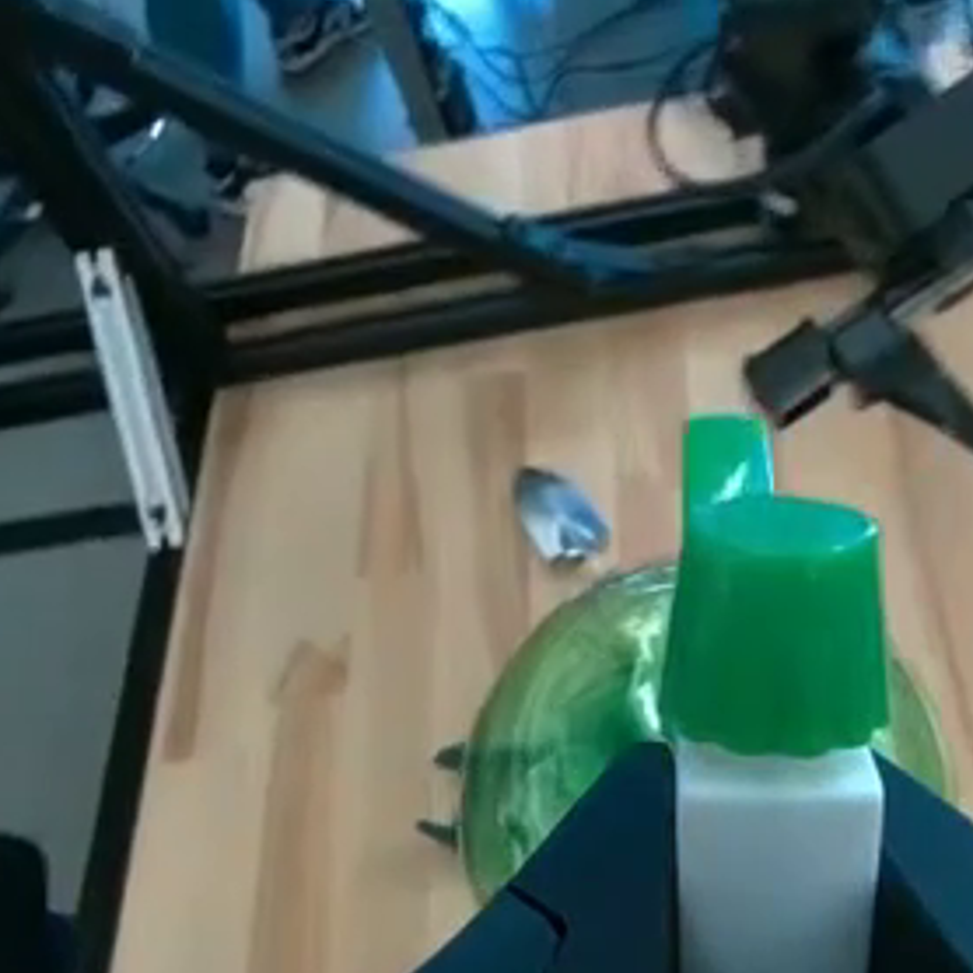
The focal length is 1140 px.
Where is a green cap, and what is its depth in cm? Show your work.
Location: (775, 670)
Opposite edges: (775, 498), (775, 754)
Span in pixels = 754 - 498 = 256 px
Actual span ≈ 2.0 cm
Depth = focal length * actual span / span in pixels = 1140 * 2.0 / 256 = 8.9 cm
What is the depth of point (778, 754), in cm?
8.3
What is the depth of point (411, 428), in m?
0.61
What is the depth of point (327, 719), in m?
0.53
